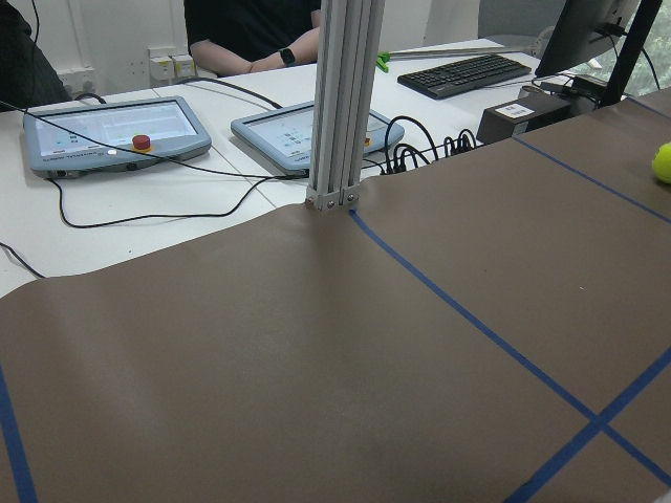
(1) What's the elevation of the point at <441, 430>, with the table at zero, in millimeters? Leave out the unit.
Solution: 0
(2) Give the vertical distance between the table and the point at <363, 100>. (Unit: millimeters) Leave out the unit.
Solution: 140
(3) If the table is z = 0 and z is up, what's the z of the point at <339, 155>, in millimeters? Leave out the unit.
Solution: 76
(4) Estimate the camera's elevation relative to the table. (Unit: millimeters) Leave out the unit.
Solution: 357
